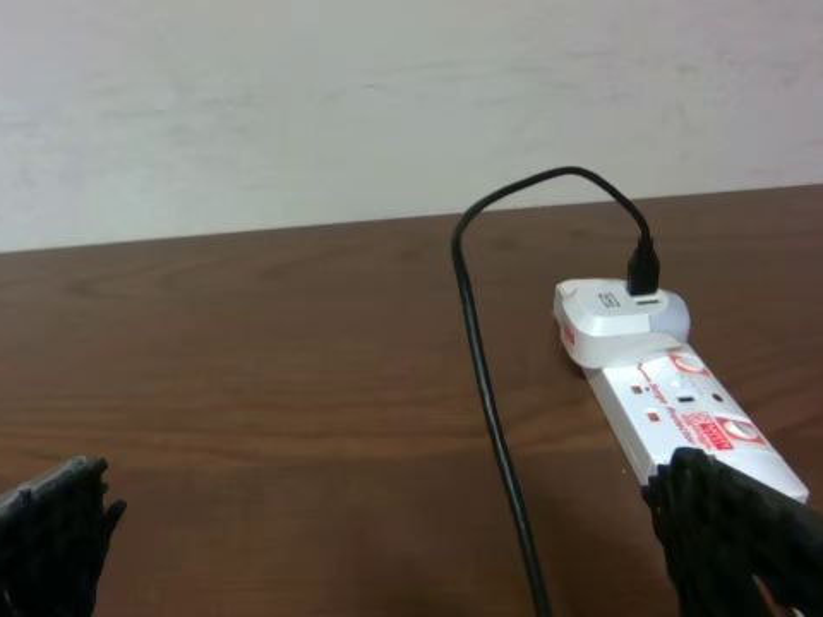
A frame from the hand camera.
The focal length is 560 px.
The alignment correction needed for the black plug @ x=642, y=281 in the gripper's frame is 16 cm right and 5 cm down.
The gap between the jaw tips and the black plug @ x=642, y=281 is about 29 cm.
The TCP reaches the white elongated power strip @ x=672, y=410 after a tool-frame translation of 16 cm right, 10 cm down and 17 cm forward.
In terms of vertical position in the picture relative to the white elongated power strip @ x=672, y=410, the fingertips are further down.
